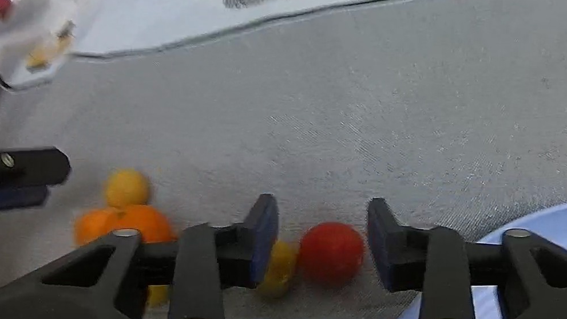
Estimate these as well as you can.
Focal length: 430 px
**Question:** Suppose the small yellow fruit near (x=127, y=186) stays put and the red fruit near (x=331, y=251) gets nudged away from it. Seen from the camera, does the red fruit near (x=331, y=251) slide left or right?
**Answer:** right

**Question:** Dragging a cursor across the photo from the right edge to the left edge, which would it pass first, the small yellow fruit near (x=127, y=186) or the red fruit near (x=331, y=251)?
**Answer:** the red fruit

